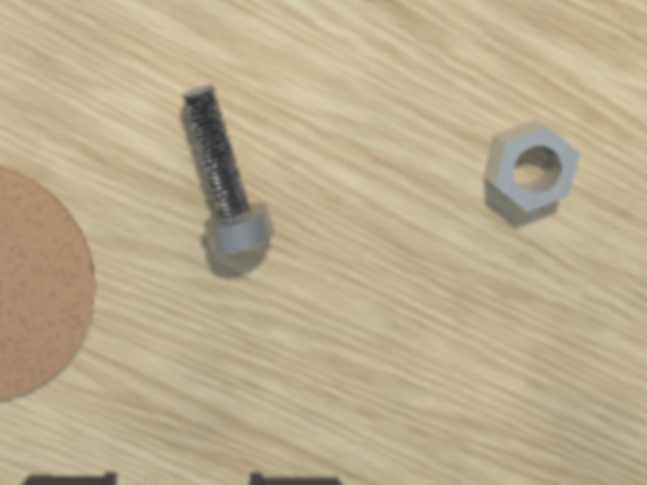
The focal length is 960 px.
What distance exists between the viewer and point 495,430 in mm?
376

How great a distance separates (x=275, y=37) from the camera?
0.320 meters

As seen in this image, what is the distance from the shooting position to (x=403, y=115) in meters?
0.334

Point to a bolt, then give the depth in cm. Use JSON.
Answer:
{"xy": [226, 180], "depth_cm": 31.6}

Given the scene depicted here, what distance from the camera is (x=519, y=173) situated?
13.64 inches

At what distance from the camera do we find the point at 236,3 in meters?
0.315

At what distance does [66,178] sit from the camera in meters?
0.324

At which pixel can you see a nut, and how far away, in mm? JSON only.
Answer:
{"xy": [553, 173], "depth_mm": 340}

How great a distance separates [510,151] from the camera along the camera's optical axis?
329 millimetres

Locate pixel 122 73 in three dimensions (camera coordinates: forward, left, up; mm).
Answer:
(316, 68, 57)

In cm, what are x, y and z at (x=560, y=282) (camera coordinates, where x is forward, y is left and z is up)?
(36.1, -8.5, -1.4)

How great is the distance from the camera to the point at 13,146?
31.8cm
